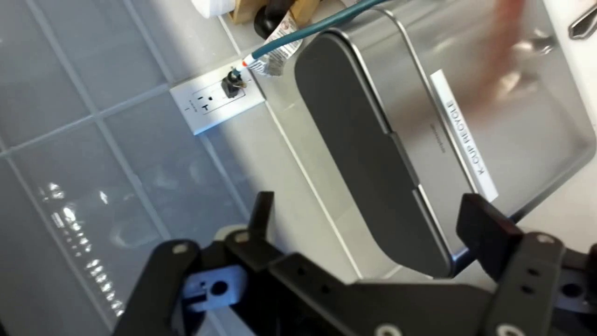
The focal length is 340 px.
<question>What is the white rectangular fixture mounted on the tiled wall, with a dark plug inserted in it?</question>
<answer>An electrical outlet</answer>
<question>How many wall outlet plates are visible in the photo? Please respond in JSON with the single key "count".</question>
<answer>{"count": 1}</answer>
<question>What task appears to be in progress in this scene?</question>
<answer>The gripper appears to be reaching towards a container on a counter beside a tiled wall.</answer>
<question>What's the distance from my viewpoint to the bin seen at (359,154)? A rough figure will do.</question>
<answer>32cm</answer>
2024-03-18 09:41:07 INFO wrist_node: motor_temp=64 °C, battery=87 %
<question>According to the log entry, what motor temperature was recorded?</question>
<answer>64 °C</answer>
